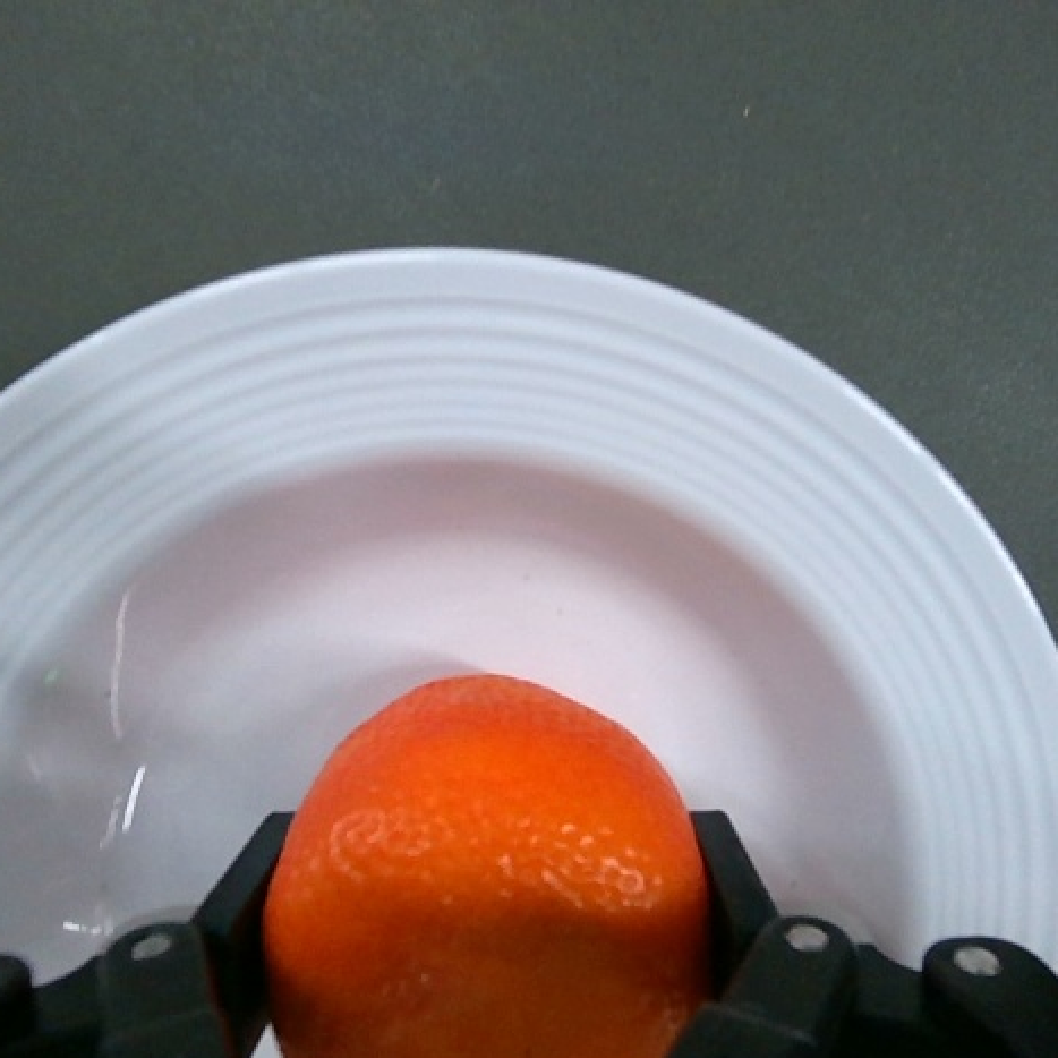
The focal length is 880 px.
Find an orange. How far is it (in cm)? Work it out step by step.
Position in the image: (483, 871)
Edges: (272, 881), (705, 881)
Apparent span = 705 − 272 = 433 px
Physical span ≈ 6.1 cm
Distance from the camera = focal length × physical span ÷ apparent span = 880 × 6.1 ÷ 433 = 12.4 cm
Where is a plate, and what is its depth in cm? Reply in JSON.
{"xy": [506, 386], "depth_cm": 13.8}
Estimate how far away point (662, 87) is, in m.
0.161
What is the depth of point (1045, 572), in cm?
17.6
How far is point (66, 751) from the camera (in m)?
0.148
